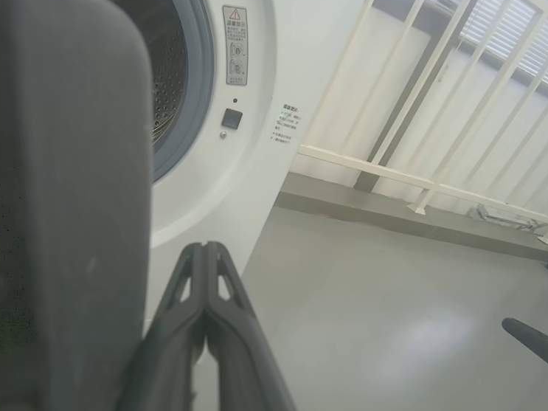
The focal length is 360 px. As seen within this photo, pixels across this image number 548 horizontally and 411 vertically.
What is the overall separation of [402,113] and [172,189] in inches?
54.78

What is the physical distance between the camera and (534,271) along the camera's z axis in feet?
6.839

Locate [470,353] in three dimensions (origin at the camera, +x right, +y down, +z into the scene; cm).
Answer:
(55.4, 42.5, 111.4)

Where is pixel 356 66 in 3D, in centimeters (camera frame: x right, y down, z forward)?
(31.5, -53.9, 148.4)

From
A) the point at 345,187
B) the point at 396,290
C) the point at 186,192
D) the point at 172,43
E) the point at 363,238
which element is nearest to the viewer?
the point at 172,43

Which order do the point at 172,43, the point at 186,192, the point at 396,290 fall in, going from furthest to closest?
the point at 396,290
the point at 186,192
the point at 172,43

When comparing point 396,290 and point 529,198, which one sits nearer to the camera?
point 396,290

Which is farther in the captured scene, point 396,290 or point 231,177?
point 396,290

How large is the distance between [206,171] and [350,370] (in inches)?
24.33

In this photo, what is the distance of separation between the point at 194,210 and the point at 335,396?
52.8 cm

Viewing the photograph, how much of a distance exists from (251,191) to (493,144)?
67.78 inches

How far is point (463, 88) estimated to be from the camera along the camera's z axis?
165.4cm

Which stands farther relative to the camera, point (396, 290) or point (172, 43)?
point (396, 290)

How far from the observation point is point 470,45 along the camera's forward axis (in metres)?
1.550

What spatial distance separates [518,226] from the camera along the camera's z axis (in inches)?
86.25

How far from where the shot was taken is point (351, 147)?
1674mm

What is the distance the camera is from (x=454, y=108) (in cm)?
169.4

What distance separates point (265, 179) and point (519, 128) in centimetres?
179.0

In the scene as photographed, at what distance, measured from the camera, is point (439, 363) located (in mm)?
1018

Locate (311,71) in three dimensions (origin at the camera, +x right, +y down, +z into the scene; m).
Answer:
(0.042, -0.154, 0.434)

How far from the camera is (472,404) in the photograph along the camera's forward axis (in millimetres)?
921

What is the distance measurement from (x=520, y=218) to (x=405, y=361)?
1579mm

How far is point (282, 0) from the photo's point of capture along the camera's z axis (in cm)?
38.3
